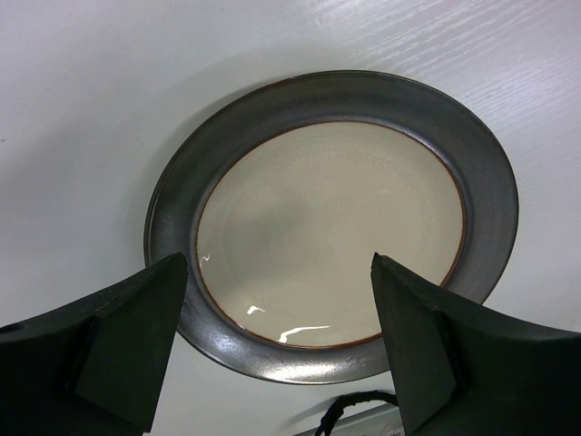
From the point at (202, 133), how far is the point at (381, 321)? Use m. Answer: The distance from the point at (202, 133) to the point at (381, 321) is 0.118 metres.
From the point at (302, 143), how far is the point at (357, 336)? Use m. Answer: The distance from the point at (302, 143) to the point at (357, 336) is 0.155 metres.
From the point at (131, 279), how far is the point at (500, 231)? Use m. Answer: The distance from the point at (131, 279) to the point at (500, 231) is 0.208 metres.
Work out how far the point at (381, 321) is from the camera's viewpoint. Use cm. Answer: The camera is separated from the point at (381, 321) by 13.5 centimetres.
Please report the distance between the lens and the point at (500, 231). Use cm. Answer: The distance between the lens and the point at (500, 231) is 21.7 centimetres.
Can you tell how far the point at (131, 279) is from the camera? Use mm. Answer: The point at (131, 279) lies at roughly 113 millimetres from the camera.
